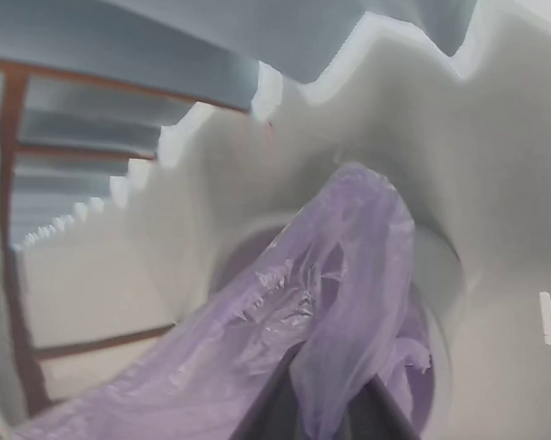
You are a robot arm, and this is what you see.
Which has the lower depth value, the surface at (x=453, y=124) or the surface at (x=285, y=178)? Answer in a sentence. Weighing the surface at (x=453, y=124) against the surface at (x=285, y=178) for camera distance, the nearer is the surface at (x=453, y=124).
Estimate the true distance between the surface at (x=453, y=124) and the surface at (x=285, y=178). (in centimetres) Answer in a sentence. The segment joining the surface at (x=453, y=124) and the surface at (x=285, y=178) has a length of 27.4 centimeters.
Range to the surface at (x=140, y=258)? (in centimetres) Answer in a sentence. The depth of the surface at (x=140, y=258) is 83.7 centimeters.
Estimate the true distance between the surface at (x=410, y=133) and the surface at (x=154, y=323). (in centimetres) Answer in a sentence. The vector from the surface at (x=410, y=133) to the surface at (x=154, y=323) has a length of 76.6 centimeters.
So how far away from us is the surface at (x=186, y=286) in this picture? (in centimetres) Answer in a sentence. The estimated depth of the surface at (x=186, y=286) from the camera is 71.4 centimeters.
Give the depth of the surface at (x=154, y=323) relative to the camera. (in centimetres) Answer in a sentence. From the lens, the surface at (x=154, y=323) is about 82.3 centimeters away.
